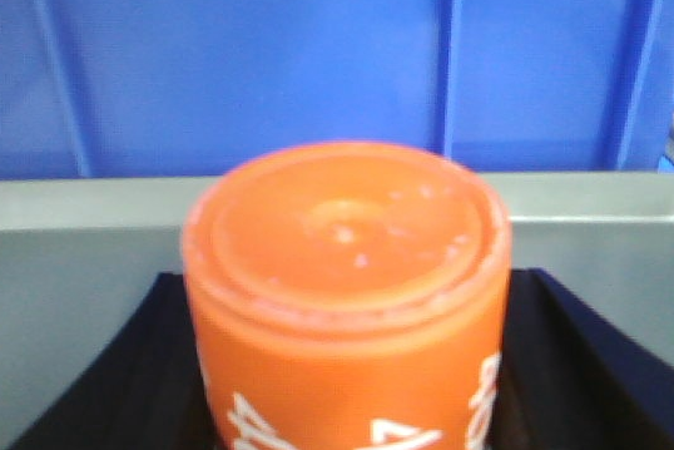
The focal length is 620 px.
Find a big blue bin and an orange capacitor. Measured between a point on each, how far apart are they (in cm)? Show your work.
Big blue bin: at (257, 14), depth ≈ 21.1 cm
Orange capacitor: at (343, 241), depth ≈ 7.9 cm
Offset across the image ≈ 6.4 cm
Depth offset = 21.1 - 7.9 = 13.2 cm
Distance = √(offset across the image² + depth offset²) = √(6.4² + 13.2²) = 14.7 cm
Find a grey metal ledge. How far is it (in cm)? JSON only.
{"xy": [44, 227], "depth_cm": 23.0}
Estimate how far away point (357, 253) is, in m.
0.077
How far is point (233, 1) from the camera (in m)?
0.209
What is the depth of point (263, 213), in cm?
8.4
